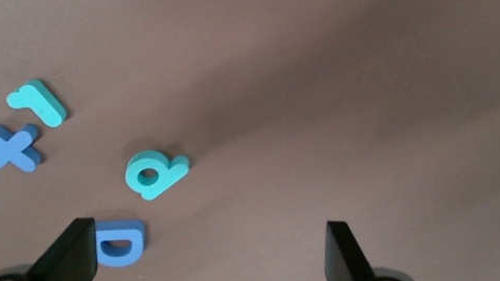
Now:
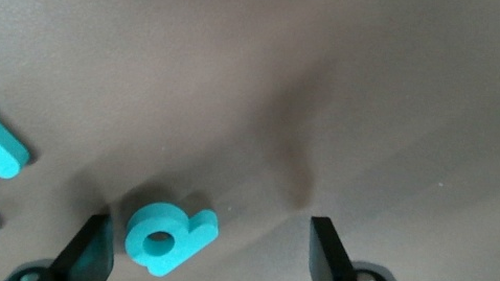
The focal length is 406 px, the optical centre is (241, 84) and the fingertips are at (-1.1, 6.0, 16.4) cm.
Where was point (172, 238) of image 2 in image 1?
[157, 173]
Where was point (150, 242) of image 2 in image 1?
[142, 176]
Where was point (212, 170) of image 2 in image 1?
[187, 128]
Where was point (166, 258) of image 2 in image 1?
[154, 187]
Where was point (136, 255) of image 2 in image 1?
[133, 184]
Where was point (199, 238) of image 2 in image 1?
[175, 174]
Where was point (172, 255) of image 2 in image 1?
[157, 185]
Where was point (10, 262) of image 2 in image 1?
[49, 186]
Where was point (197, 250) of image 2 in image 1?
[174, 182]
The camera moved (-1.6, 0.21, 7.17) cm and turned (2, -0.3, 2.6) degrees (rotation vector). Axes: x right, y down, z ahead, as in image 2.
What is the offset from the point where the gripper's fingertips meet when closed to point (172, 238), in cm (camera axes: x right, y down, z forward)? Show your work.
In image 1: (157, 173)
Lens distortion: small
With the camera's turn undone = (157, 173) rotated by (-2, 0.3, -2.6) degrees = (163, 192)
Disparity in y = 192 - 238 = -46 px
Pixels from centre = 192 - 84 = 108 px
Depth = (focal length × move down - pixels from centre × move ahead) / disparity = (406 × 0.21 - 108 × 7.17) / (-46) = (85.26 - 774.36) / (-46) = -689.1 / (-46) = 15.0 cm
Right of the camera = (x - centre x) × depth / focal length = (172 - 241) × 15.0 / 406 = -2.5 cm
Down from the camera = (y - centre y) × depth / focal length = (238 - 84) × 15.0 / 406 = 5.7 cm
Offset = (right, down, depth) - fingertips = (-2.5, 5.7, 15.0) - (-1.1, 6.0, 16.4) = (-1.4, -0.3, -1.4) cm
Would the fingertips close on that exact spot? yes
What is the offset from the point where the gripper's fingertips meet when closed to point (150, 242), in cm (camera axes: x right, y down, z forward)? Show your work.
In image 1: (142, 176)
Lens distortion: small
With the camera's turn undone = (142, 176) rotated by (-2, 0.3, -2.6) degrees = (148, 195)
Disparity in y = 195 - 242 = -47 px
Pixels from centre = 195 - 84 = 111 px
Depth = (focal length × move down - pixels from centre × move ahead) / disparity = (406 × 0.21 - 111 × 7.17) / (-47) = (85.26 - 795.87) / (-47) = -710.61 / (-47) = 15.1 cm
Right of the camera = (x - centre x) × depth / focal length = (150 - 241) × 15.1 / 406 = -3.4 cm
Down from the camera = (y - centre y) × depth / focal length = (242 - 84) × 15.1 / 406 = 5.9 cm
Offset = (right, down, depth) - fingertips = (-3.4, 5.9, 15.1) - (-1.1, 6.0, 16.4) = (-2.3, -0.1, -1.3) cm
Would the fingertips close on that exact spot? maybe
